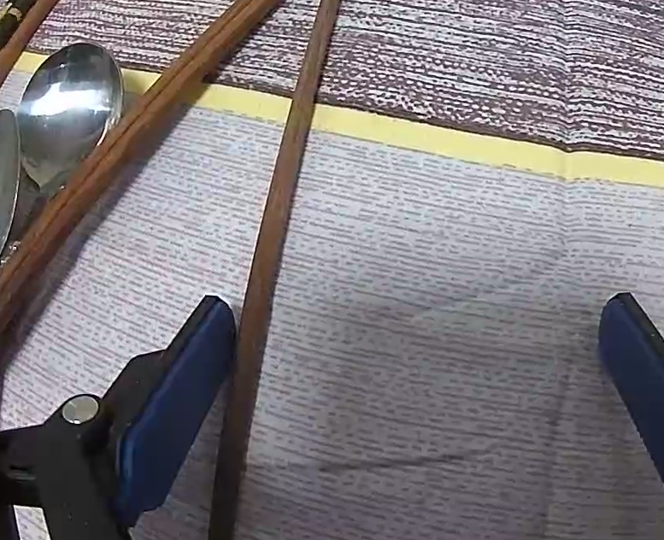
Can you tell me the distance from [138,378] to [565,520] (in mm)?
90

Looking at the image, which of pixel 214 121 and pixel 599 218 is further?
pixel 214 121

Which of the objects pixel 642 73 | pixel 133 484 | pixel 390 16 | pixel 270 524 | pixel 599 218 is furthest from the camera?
pixel 390 16

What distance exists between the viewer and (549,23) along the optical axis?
0.546 feet

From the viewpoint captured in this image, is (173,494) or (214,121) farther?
(214,121)

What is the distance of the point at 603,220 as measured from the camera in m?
0.129

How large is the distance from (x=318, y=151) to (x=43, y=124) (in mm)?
89

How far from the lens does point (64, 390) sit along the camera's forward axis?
0.407 ft

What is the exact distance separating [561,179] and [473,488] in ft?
0.287

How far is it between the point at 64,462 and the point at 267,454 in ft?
0.172

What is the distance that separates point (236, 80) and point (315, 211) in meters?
0.060

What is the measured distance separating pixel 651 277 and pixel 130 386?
0.404 feet

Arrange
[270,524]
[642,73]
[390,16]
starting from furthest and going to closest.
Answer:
[390,16], [642,73], [270,524]

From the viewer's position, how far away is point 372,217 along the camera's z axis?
5.44 inches

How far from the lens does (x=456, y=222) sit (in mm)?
135

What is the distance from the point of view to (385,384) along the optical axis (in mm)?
118

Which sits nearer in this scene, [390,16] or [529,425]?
[529,425]

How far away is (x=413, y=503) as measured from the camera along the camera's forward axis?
105 mm

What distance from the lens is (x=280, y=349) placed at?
0.125 metres

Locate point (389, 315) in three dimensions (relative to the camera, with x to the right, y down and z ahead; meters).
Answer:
(0.013, 0.011, 0.125)

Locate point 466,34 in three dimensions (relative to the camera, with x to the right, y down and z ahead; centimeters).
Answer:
(4.6, -8.2, 16.7)

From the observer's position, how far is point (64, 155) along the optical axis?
0.478 ft

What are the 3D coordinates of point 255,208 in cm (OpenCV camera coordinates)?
(-2.1, -1.7, 14.3)
